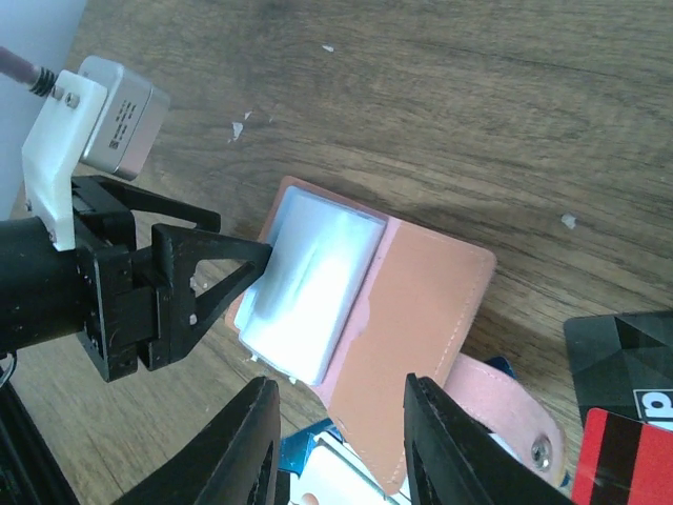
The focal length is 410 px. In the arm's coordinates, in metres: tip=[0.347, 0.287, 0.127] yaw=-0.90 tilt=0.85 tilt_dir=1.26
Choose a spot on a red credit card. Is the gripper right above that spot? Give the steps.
Red credit card: pixel (625, 468)
Going straight down, the gripper lands at: (450, 380)
Offset right in the picture ~ 0.055 m
Offset up in the picture ~ -0.031 m
Picture right, in the arm's axes = (cos(yaw), sin(yaw)) = (cos(-0.90), sin(-0.90)) = (0.622, -0.783)
Picture up, in the arm's axes = (-sin(yaw), cos(yaw)) = (0.783, 0.622)
Move = offset right * picture right + offset up * picture up = 0.055 * (0.622, -0.783) + (-0.031) * (0.783, 0.622) = (0.010, -0.062) m
Target = tip + move = (0.347, 0.287) + (0.010, -0.062) = (0.357, 0.225) m
Distance to move = sqrt(0.010**2 + (-0.062)**2) = 0.063 m
Lined up (within 0.02 m)? 0.063 >= 0.02, so no
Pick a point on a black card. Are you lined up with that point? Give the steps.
Black card: pixel (620, 355)
Going straight down, the gripper lands at: (450, 380)
Offset right in the picture ~ 0.059 m
Offset up in the picture ~ 0.010 m
Picture right, in the arm's axes = (cos(yaw), sin(yaw)) = (cos(-0.90), sin(-0.90)) = (0.622, -0.783)
Picture up, in the arm's axes = (-sin(yaw), cos(yaw)) = (0.783, 0.622)
Move = offset right * picture right + offset up * picture up = 0.059 * (0.622, -0.783) + 0.010 * (0.783, 0.622) = (0.045, -0.040) m
Target = tip + move = (0.347, 0.287) + (0.045, -0.040) = (0.392, 0.247) m
Distance to move = sqrt(0.045**2 + (-0.040)**2) = 0.060 m
Lined up (within 0.02 m)? 0.060 >= 0.02, so no
